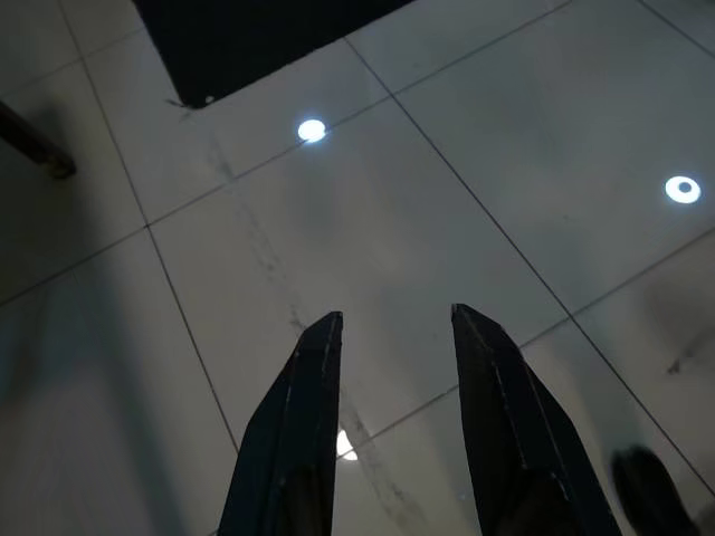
Checking the surface at (459, 31) against the surface at (425, 482), the farther from the camera turns out to be the surface at (459, 31).
Along the depth axis, the surface at (412, 36) lies beyond the surface at (685, 92) by 13.4 centimeters.
The z-distance from the camera to the surface at (72, 458) is 78.7 centimeters.
Looking through the camera, the surface at (542, 77) is about 91.8 centimeters away.
The surface at (187, 442) lies at roughly 75.6 centimeters from the camera.
